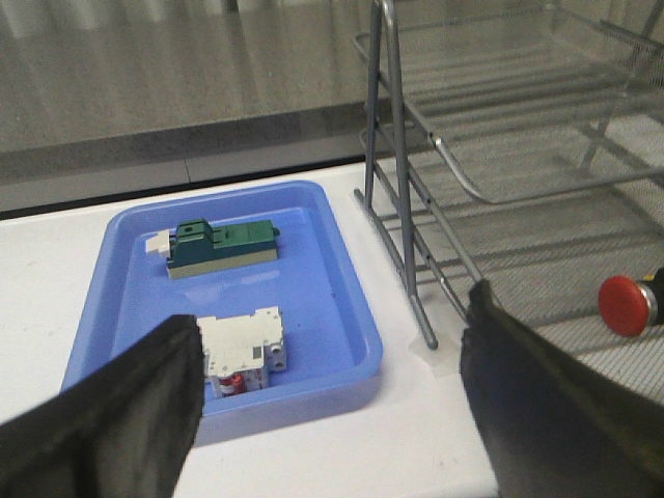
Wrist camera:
- camera range to the point at x=533, y=481: 8.5 centimetres
- the point at x=535, y=135 vs the point at x=302, y=297 farther: the point at x=302, y=297
- the point at x=344, y=257 z-depth: 52.0 centimetres
